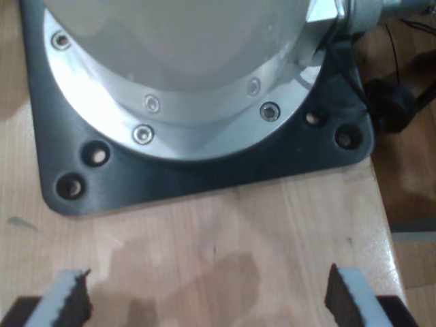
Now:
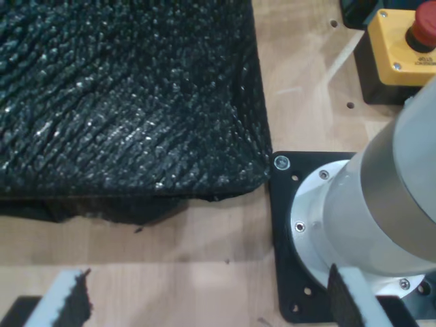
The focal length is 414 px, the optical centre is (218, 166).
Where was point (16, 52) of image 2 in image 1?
out of view
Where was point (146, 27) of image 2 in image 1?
out of view
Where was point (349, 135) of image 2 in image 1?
out of view
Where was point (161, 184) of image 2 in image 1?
out of view
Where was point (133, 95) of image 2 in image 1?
out of view
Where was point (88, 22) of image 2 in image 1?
out of view
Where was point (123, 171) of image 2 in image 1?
out of view
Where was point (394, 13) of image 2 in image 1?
out of view
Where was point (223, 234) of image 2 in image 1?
out of view
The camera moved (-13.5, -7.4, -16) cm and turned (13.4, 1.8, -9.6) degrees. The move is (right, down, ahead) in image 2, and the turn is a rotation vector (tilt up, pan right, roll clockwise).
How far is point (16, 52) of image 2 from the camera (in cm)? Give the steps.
In image 1: out of view, so can't triangulate
Depth ~ 28.9 cm
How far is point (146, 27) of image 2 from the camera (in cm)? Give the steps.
In image 1: out of view, so can't triangulate
Depth ~ 31.5 cm
